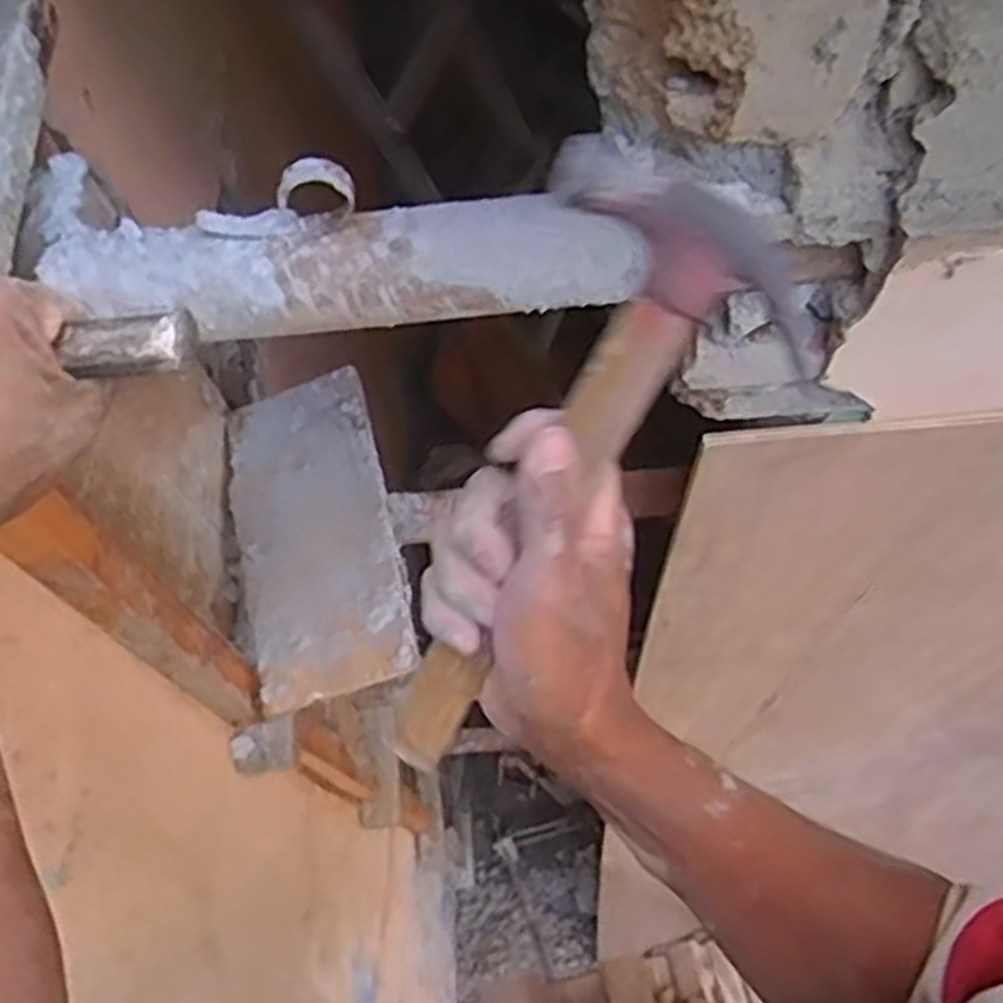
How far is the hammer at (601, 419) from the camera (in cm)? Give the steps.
Edges: (609, 137), (423, 771)
True size across the line of sight ≈ 27.0 cm
Apparent size = √((609 - 423)² + (771 - 137)²) = 661 px
Focal length ≈ 940 px
Distance from the camera = focal length · true size / apparent size = 940 · 27.0 / 661 = 38.4 cm
